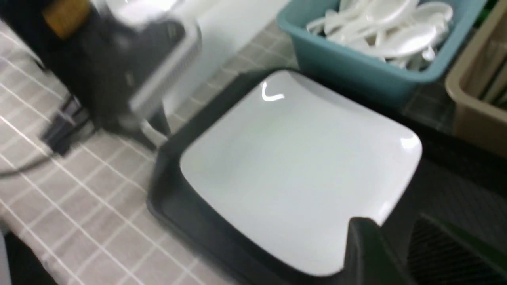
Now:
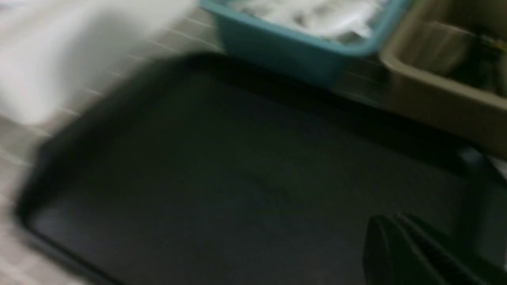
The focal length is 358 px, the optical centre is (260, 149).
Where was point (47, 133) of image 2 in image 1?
[161, 138]
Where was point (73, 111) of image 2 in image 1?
[181, 121]
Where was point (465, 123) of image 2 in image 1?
out of view
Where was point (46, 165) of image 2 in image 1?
[164, 165]
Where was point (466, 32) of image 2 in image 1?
out of view
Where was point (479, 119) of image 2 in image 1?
out of view
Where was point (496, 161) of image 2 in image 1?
out of view
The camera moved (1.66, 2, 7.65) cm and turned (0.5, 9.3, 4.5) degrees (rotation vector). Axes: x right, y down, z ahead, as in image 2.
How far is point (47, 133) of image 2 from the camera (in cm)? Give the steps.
Match in image 1: (161, 138)
Lens distortion: small
Corrected for the turn = (161, 138) rotated by (-0.5, -9.3, -4.5) degrees = (94, 151)
Parallax in x = 94 - 47 = 47 px
Pixels from centre = 94 - 260 = -166 px
Depth = (focal length * move right - pixels from centre * move ahead) / parallax = (358 * 1.66 - (-166) * 7.65) / 47 = (594.28 - (-1269.9)) / 47 = 1864.18 / 47 = 39.7 cm
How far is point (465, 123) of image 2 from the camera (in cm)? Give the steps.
Match in image 1: out of view, so can't triangulate
Depth ~ 37.0 cm
